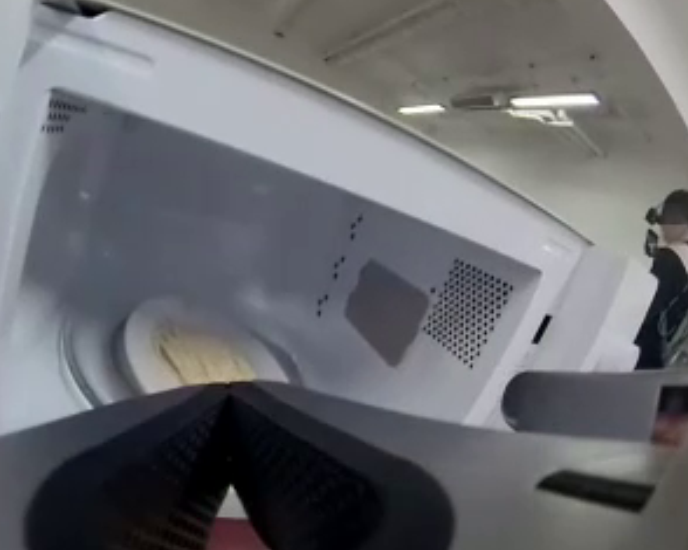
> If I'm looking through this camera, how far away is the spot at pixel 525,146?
4513 millimeters
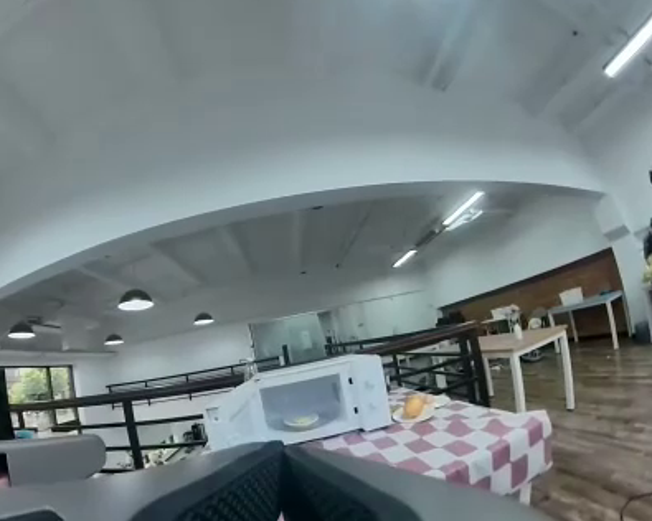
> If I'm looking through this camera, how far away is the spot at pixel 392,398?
1050 millimeters
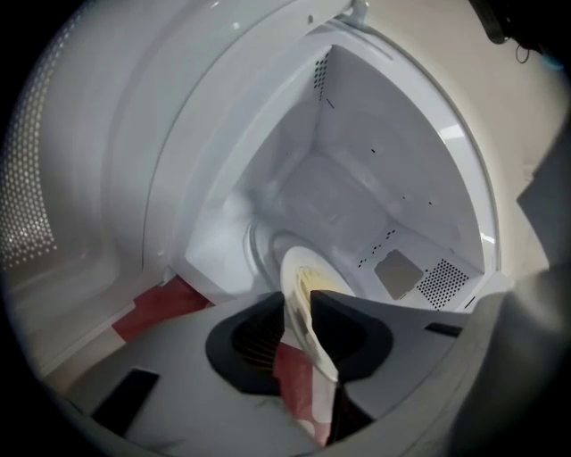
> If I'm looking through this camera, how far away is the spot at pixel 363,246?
335 millimeters
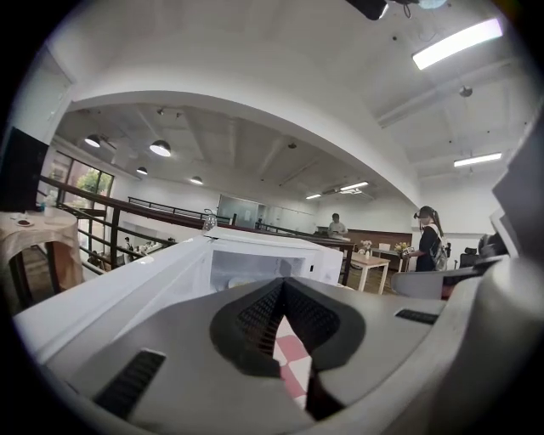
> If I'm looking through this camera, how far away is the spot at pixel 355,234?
4498 millimeters
